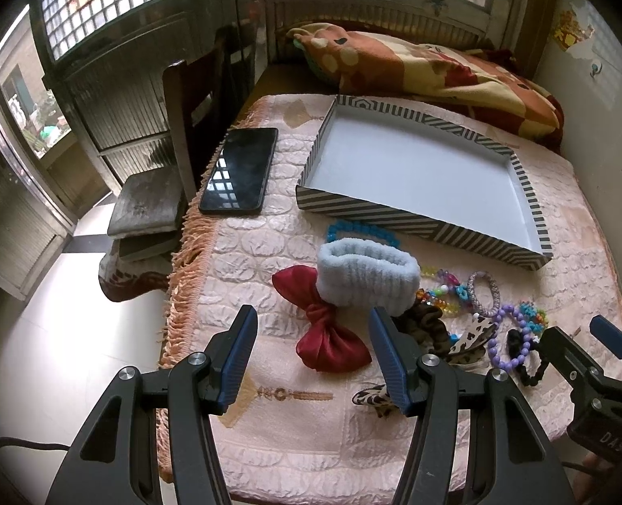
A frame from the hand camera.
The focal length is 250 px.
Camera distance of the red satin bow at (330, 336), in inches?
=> 7.5 inches
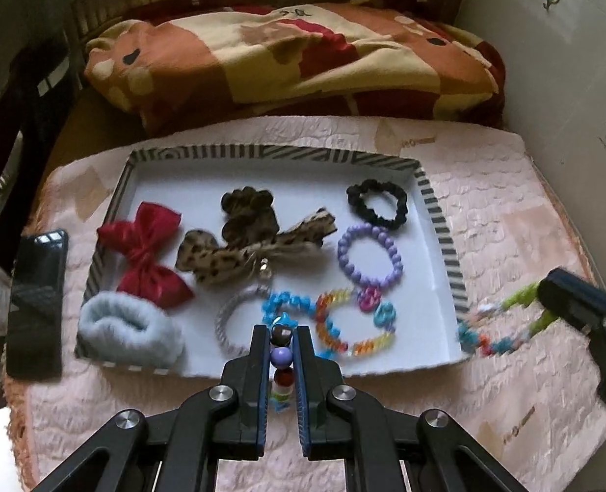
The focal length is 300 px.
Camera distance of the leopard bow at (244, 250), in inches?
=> 9.8 inches
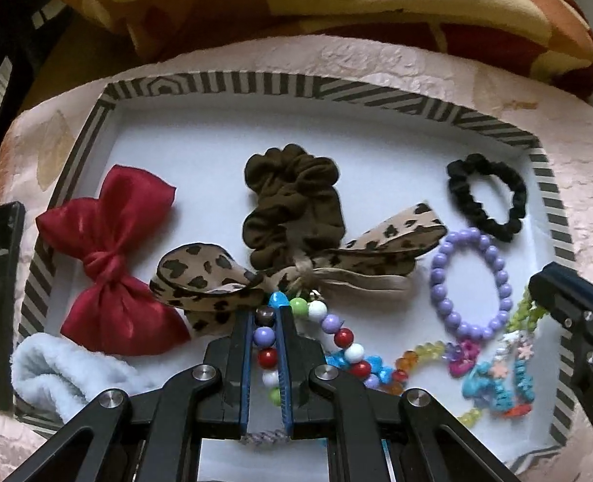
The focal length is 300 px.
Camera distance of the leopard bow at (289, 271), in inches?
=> 5.4 inches
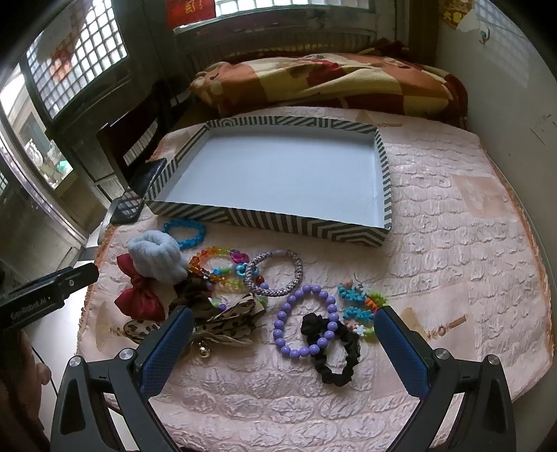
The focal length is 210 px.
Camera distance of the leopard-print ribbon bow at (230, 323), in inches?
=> 7.1 inches
